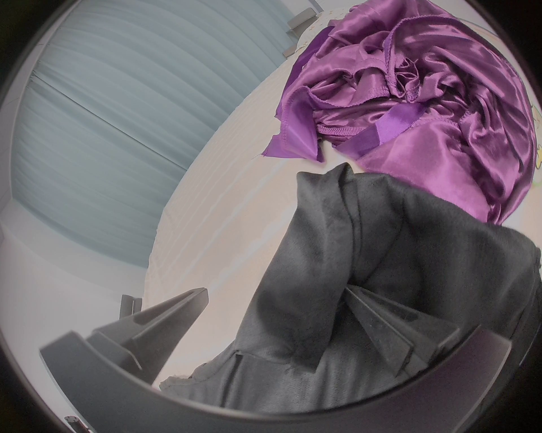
Q1. For this image, determine the depth of the surface at 384,173. Roughly is fine.
A1. 8 cm

Q2. How far does the surface at 225,231 lie from the point of view of this shot? Roughly is fine.
A2. 21 cm

Q3. what depth is the surface at 181,129 at
Roughly is fine.
A3. 96 cm

Q4. please estimate depth for the surface at 358,97
Roughly is fine.
A4. 8 cm

Q5. depth of the surface at 142,279
Roughly is fine.
A5. 157 cm

Q6. distance camera the surface at 276,160
Roughly is fine.
A6. 20 cm

Q7. How far away does the surface at 290,261 sit from the point where this was shot? Roughly is fine.
A7. 10 cm

